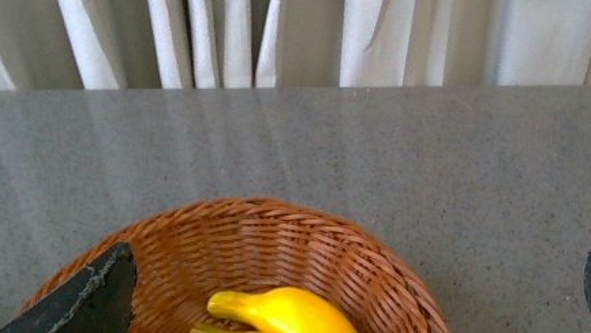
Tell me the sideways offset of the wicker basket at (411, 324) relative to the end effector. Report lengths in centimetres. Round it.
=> It's 4 centimetres right.
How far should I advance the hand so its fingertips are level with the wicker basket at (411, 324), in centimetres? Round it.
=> Approx. 13 centimetres.
